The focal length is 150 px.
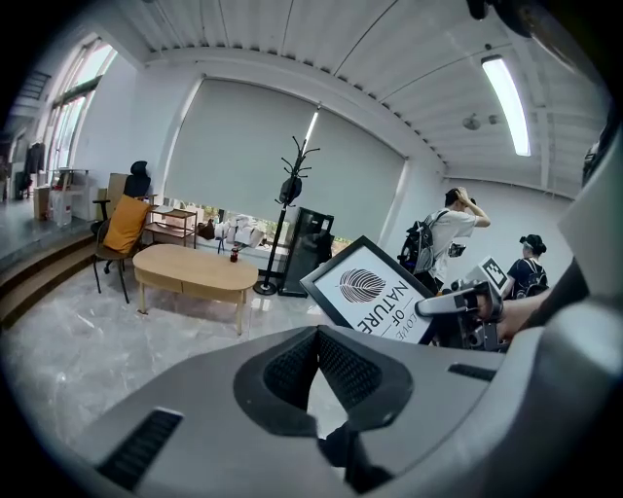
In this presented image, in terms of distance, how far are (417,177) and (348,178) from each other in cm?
135.0

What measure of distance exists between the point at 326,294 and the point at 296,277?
59.02 inches

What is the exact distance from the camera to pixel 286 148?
173.0cm

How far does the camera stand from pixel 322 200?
6.779ft

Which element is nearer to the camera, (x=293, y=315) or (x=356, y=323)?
(x=356, y=323)

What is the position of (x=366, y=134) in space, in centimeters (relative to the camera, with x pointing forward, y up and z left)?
(189.2, 184.1, -83.0)

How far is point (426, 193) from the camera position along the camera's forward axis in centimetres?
231.1

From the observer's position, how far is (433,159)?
201.6 cm

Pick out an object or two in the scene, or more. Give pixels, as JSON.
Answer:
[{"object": "cap", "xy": [532, 240]}, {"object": "backpack", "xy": [418, 248]}]

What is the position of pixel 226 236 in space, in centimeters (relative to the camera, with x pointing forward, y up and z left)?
(174.3, 18.4, 113.7)

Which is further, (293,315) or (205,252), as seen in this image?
(293,315)

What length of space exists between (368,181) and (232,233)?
215.5 cm

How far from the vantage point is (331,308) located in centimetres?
21.7

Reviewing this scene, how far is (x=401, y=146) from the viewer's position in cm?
197.9

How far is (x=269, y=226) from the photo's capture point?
2.080 m

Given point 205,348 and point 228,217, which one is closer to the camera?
point 205,348

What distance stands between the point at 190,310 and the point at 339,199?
2245mm

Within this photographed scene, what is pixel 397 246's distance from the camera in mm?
2471
